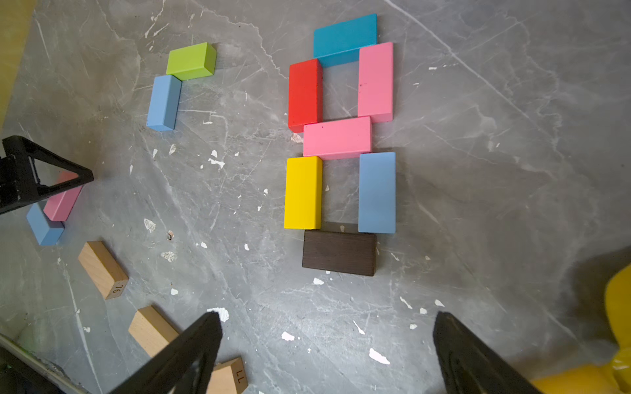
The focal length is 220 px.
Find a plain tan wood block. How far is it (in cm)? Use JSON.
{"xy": [102, 267], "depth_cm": 25.8}
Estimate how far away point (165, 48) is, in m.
0.30
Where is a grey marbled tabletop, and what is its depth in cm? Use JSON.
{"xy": [495, 170], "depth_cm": 16.6}
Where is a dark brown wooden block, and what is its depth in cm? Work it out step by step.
Pixel: (339, 252)
Edges: (303, 250), (375, 255)
Apparent size = sqrt((375 - 303)^2 + (255 - 250)^2) = 72 px
Physical size ≈ 5.8 cm
Distance = focal length * physical size / apparent size = 220 * 5.8 / 72 = 17.7 cm
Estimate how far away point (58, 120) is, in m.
0.35
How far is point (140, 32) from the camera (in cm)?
31.8
